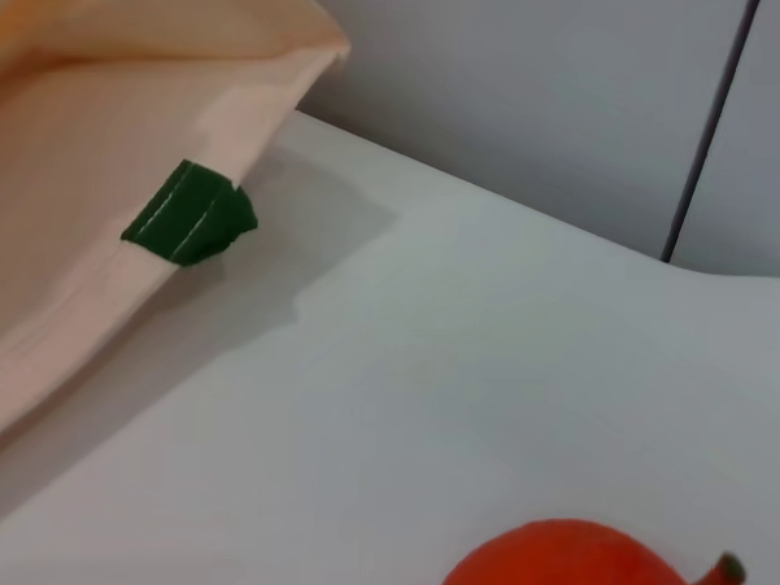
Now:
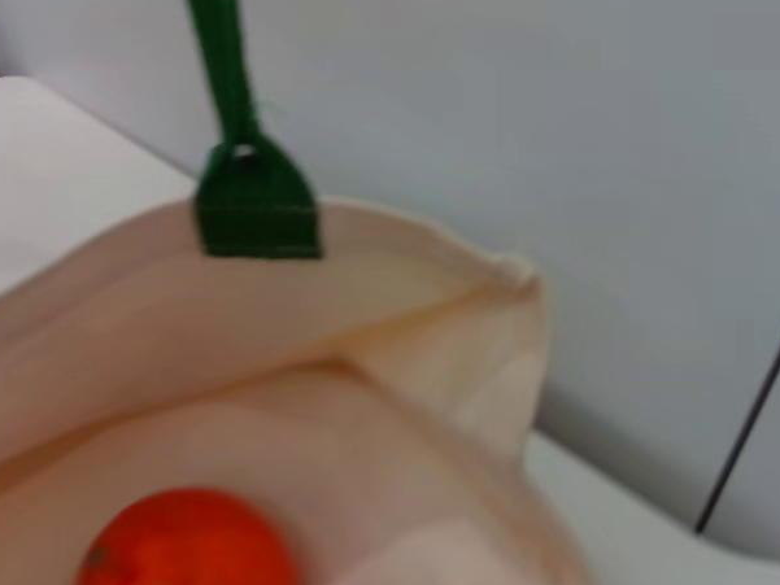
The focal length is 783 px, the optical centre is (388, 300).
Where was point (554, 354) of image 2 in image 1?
[486, 84]
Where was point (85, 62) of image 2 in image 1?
out of view
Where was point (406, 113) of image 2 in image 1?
out of view
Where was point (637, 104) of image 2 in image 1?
out of view
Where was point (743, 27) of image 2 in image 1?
out of view
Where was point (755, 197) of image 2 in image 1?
out of view
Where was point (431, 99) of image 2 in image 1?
out of view
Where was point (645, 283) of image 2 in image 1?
out of view
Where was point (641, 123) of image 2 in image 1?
out of view
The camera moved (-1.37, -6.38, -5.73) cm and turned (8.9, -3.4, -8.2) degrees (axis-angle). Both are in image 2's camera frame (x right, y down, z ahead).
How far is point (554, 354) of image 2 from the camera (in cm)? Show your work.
Match in image 1: (486, 84)
Lens distortion: small
Without the rotation = (486, 84) rotated by (-8.9, 3.4, 8.2) degrees = (551, 228)
Shift in y = 228 − 354 = -126 px
Pixels from centre = 228 − 300 = -72 px
Depth = (focal length × move down − pixels from centre × move ahead) / shift = (783 × (-6.38) − (-72) × (-5.73)) / (-126) = (-4995.54 − 412.56) / (-126) = -5408.1 / (-126) = 42.9 cm
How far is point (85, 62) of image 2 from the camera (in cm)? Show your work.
Match in image 1: out of view, so can't triangulate
Depth by eye ≈ 67.7 cm
